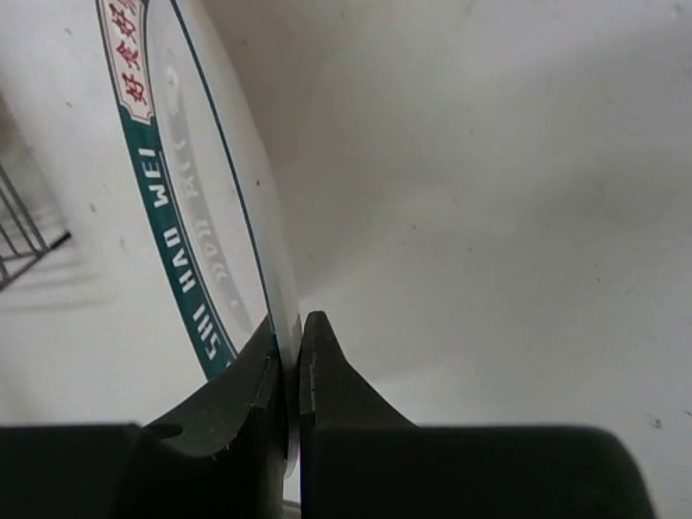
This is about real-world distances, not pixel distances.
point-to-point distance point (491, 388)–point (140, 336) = 0.231 meters.
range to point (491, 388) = 0.207 meters.
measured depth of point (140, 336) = 0.345 meters.
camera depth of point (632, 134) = 0.143 meters.
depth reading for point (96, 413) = 0.454 meters.
